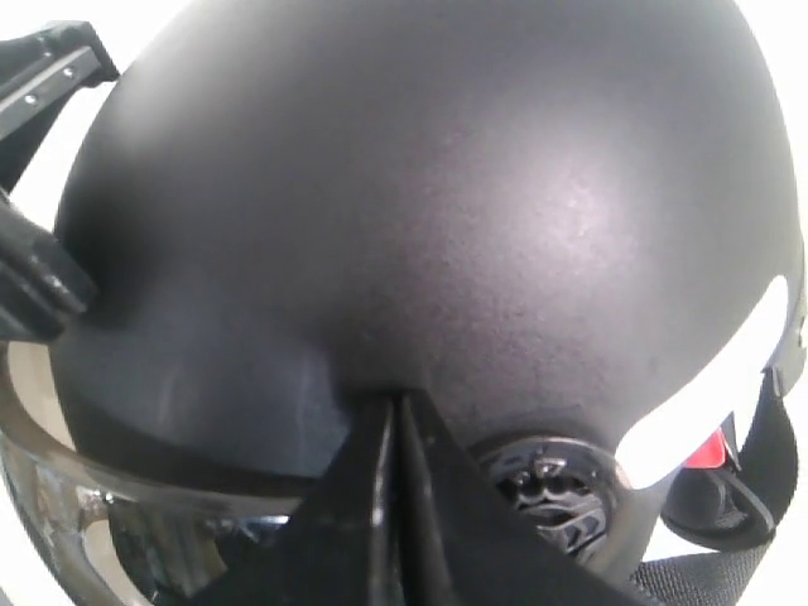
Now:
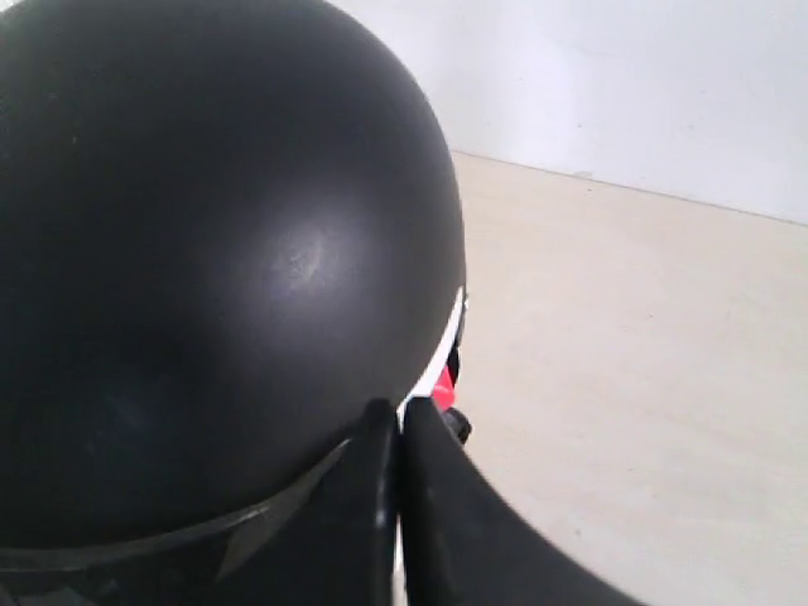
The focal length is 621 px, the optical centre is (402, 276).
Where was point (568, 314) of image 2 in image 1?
out of view
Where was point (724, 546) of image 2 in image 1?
out of view
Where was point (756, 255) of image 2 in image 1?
out of view
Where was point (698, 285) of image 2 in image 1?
out of view
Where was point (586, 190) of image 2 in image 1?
out of view
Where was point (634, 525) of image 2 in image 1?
out of view
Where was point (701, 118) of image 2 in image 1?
out of view
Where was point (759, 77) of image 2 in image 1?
out of view
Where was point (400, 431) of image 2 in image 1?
on the gripper
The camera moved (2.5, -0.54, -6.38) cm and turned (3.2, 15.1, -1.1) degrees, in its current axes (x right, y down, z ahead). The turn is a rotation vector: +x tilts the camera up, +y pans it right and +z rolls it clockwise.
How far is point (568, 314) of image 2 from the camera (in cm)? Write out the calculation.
Same point in image 1: out of view, so can't triangulate
Estimated depth ≈ 58.5 cm
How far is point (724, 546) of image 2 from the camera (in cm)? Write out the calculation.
Same point in image 1: out of view, so can't triangulate
Estimated depth ≈ 44.2 cm
